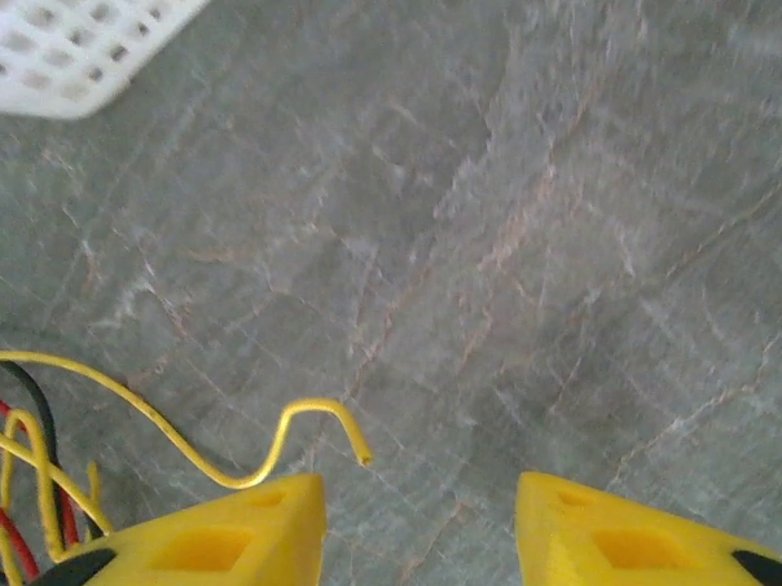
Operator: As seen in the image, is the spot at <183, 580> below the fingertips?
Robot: Yes
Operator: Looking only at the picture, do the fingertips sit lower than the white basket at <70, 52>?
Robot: Yes
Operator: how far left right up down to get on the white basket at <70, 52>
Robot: Left: 10.9 centimetres, then up: 7.5 centimetres
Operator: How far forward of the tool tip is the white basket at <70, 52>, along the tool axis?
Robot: 10.7 centimetres
